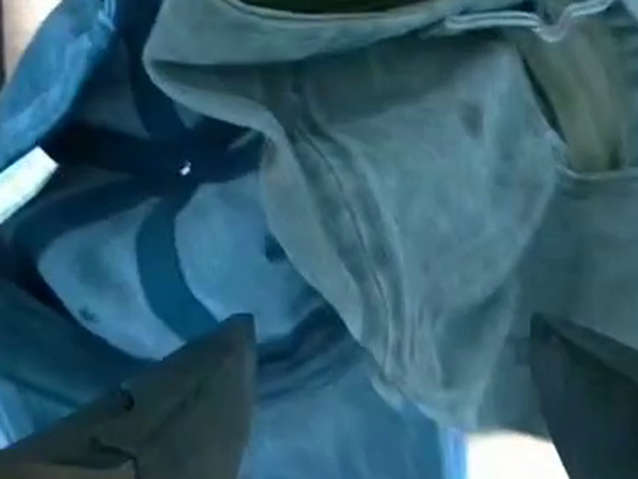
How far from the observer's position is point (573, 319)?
17.8 centimetres

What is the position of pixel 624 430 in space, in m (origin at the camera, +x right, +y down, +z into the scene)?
(0.041, 0.026, 0.076)

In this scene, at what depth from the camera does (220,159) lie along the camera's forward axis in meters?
0.20

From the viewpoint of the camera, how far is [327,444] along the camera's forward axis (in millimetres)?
219

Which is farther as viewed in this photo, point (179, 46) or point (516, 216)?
point (516, 216)

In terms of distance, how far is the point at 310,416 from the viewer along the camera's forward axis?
21.5 centimetres

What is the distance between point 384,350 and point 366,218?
1.35 inches

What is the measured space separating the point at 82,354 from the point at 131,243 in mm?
44

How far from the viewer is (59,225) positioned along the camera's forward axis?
0.685ft

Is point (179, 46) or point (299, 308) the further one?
point (299, 308)

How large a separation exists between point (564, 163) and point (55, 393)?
0.600 ft

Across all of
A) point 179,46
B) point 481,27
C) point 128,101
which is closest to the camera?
point 179,46

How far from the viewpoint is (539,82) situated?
165mm

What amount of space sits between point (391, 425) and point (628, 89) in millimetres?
141

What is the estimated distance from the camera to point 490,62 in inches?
6.05

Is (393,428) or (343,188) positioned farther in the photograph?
(393,428)

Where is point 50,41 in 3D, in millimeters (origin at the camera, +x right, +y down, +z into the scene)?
(-92, -68, 197)

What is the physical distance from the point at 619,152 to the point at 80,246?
18.4cm

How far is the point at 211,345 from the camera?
0.295 ft

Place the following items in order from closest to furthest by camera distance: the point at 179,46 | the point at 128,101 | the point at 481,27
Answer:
the point at 179,46 → the point at 481,27 → the point at 128,101

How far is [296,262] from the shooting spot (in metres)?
0.13

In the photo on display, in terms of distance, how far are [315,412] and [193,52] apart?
0.14m

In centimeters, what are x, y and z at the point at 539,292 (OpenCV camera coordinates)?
(7.0, 1.7, 17.9)
